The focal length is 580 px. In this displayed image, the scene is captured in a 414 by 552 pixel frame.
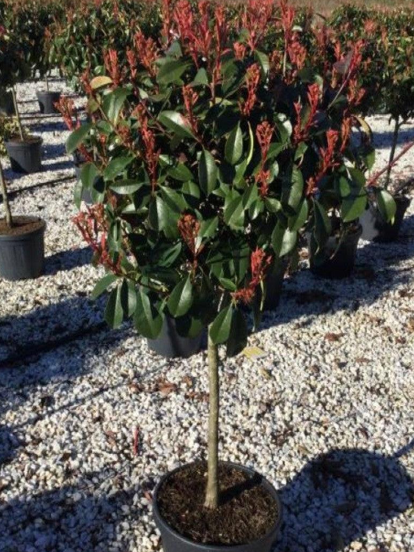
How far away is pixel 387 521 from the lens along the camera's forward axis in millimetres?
3080

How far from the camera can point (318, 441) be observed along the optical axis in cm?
365

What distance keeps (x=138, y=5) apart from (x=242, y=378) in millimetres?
14206

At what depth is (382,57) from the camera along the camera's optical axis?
659 centimetres

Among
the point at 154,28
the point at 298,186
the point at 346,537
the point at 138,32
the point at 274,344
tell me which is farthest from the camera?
the point at 154,28

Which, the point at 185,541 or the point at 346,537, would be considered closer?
the point at 185,541

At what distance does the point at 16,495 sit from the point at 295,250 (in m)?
2.24

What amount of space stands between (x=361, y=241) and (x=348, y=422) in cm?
335

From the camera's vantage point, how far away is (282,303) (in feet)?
17.6

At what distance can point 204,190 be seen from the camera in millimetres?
1875

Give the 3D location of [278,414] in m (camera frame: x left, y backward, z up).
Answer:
(-0.49, -3.88, -0.94)

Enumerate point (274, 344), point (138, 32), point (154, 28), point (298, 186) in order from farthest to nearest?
point (154, 28) > point (274, 344) > point (138, 32) > point (298, 186)

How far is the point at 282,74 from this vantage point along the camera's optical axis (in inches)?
85.3

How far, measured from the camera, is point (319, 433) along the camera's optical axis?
147 inches

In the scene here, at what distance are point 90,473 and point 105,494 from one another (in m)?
0.19

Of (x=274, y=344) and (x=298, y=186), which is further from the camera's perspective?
(x=274, y=344)

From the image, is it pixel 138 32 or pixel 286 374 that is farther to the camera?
pixel 286 374

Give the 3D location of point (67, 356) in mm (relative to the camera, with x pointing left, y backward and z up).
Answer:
(1099, -4523, -634)

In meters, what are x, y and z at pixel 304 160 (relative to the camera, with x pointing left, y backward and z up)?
(-0.32, -1.93, 0.38)

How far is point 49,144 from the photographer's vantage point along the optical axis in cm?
1056

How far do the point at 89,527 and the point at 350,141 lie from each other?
2332mm

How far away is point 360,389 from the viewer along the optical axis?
4.18m

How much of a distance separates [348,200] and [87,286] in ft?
13.1
